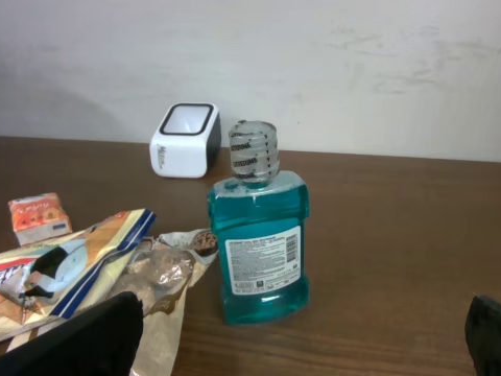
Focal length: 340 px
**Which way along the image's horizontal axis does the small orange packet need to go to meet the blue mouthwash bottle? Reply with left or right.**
right

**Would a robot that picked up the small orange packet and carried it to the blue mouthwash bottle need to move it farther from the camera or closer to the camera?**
closer

